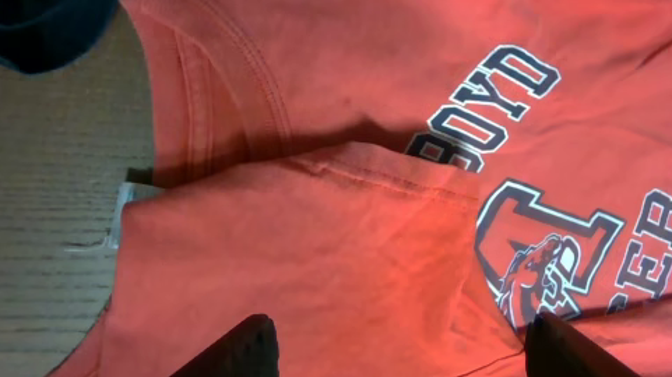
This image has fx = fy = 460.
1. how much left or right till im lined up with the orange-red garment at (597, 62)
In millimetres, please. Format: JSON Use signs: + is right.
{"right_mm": 116}
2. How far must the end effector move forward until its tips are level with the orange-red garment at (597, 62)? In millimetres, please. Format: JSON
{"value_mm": 201}
